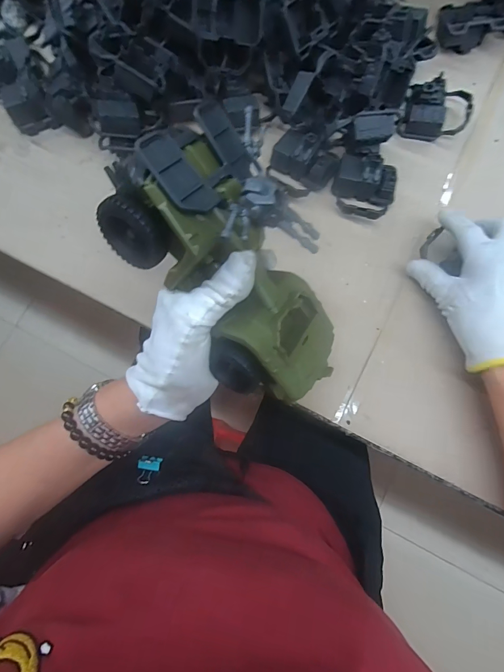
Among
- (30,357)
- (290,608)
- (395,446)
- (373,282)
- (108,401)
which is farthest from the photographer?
(30,357)

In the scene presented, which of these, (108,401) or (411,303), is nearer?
(108,401)

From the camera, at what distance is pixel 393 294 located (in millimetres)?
376

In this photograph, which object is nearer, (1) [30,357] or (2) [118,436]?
(2) [118,436]

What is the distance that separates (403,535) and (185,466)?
0.99 metres

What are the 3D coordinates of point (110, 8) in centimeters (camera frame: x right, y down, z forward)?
(-14.6, -33.8, 36.9)

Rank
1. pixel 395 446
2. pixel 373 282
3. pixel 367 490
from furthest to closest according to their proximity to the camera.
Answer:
pixel 367 490, pixel 373 282, pixel 395 446

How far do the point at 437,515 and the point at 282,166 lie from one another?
1047 mm

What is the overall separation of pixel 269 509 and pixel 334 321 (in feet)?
0.63

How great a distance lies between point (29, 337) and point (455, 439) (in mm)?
1142

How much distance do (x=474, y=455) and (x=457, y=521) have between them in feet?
2.68

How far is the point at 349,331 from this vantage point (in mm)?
371

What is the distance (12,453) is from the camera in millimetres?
251

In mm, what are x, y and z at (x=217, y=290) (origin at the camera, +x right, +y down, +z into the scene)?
(-21, -27, 215)

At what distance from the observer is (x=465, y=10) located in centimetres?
43.9

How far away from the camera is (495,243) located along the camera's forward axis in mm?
317

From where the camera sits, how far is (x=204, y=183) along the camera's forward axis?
192mm

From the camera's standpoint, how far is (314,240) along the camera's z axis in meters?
0.23

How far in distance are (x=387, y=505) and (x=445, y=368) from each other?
92.0 centimetres

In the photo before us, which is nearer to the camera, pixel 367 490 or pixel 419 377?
pixel 419 377

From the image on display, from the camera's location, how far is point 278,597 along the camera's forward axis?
213 millimetres

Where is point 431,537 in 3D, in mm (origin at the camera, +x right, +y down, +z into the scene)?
(506, 568, 1008)

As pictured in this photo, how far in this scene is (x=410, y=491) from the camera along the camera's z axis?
106.9 centimetres
